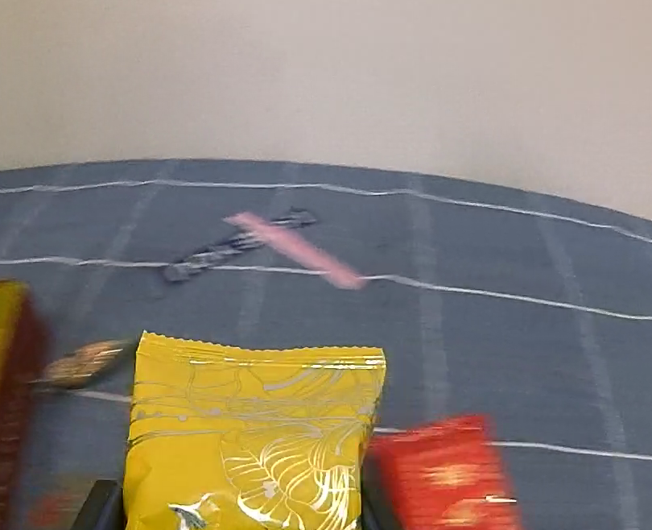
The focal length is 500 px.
Q1. how far away is point (506, 457) from the camera in this shot
A: 10.0in B: 16.7in
A1. A

Q2. Relative to the camera, is point (44, 378) nearer than point (531, 137)?
A: No B: Yes
A2. B

Q3. Give the depth of point (569, 471) relative to the camera.
A: 16.0in B: 9.7in
A3. B

Q4. What's the depth to point (59, 388)?
A: 5.0in B: 3.4in C: 10.9in D: 7.4in
A4. C

Q5. Give me the depth of point (328, 362).
A: 31.1in B: 5.3in C: 9.6in D: 17.2in
A5. B

